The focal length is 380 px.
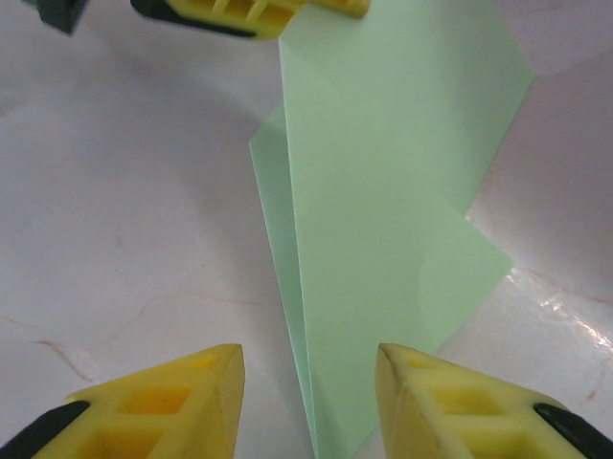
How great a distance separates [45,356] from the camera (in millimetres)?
141

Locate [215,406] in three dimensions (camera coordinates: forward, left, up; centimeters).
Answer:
(7.0, 1.7, -3.3)

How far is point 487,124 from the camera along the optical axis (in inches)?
6.59

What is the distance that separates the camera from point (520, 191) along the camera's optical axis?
157 millimetres

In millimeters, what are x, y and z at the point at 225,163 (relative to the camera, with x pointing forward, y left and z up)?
(168, 35, 29)

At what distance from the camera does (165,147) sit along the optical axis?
173 millimetres

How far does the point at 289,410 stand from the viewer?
0.130m

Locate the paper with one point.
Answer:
[383,190]

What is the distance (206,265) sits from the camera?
0.496ft

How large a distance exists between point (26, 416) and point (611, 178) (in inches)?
9.71

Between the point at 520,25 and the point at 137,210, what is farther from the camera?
the point at 520,25

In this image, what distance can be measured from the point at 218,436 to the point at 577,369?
0.127 metres

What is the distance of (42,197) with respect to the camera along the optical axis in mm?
166

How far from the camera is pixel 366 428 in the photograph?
0.128m

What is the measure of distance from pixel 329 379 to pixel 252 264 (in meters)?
0.052

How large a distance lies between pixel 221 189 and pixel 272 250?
36 millimetres

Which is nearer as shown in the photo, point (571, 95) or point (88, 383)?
point (88, 383)

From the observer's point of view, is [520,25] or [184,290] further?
[520,25]
